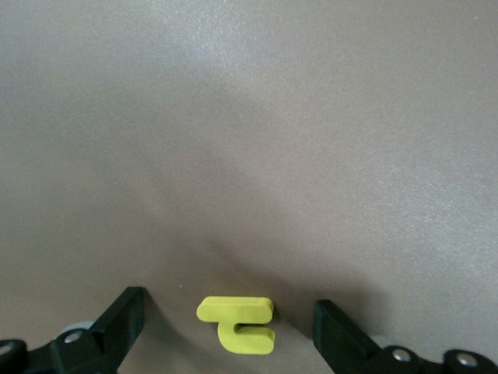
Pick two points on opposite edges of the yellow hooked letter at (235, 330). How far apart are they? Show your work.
Real size: about 2.4 cm
Edge pixels: (235, 296), (235, 353)
Size in pixels = 353 - 296 = 57 px
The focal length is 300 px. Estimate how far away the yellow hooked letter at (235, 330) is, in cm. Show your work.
Depth = focal length * real size / size in pixels = 300 * 2.4 / 57 = 12.6 cm
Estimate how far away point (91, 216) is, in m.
0.142
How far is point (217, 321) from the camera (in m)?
0.131
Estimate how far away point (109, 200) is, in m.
0.140
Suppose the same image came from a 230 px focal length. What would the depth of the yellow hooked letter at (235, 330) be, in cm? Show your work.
Depth = focal length * real size / size in pixels = 230 * 2.4 / 57 = 9.7 cm
